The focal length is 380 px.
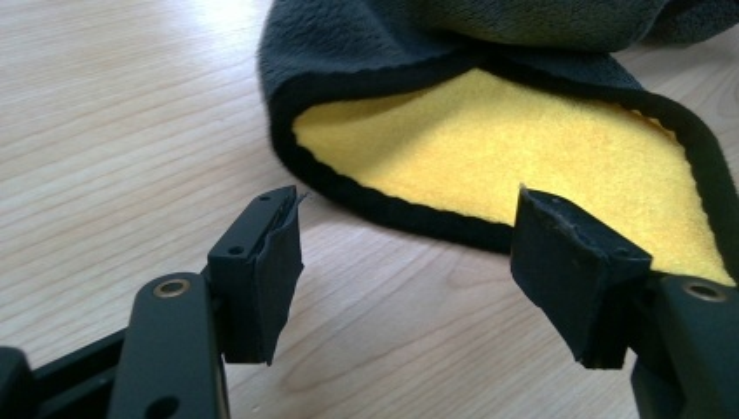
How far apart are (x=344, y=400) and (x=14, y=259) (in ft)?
0.37

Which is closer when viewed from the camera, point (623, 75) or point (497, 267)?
point (497, 267)

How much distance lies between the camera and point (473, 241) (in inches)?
4.89

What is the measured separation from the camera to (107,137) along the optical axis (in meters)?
0.14

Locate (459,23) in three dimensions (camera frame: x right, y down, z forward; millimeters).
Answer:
(38, -78, 158)

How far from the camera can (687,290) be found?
6.2cm

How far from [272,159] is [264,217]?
6.8 centimetres

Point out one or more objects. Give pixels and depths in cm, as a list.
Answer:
- cloth (488, 140): 13.8 cm

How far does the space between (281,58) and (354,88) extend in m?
0.03

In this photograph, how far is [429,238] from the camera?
0.13 metres

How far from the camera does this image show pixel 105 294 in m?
0.12

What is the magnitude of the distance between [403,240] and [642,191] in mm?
91

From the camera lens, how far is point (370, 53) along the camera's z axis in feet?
0.49

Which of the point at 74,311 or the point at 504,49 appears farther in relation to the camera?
the point at 504,49

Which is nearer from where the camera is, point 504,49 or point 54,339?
point 54,339

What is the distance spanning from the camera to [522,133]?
0.472 feet

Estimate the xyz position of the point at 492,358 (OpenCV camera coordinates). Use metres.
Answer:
(0.037, 0.045, 0.114)

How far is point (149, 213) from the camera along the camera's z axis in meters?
0.13
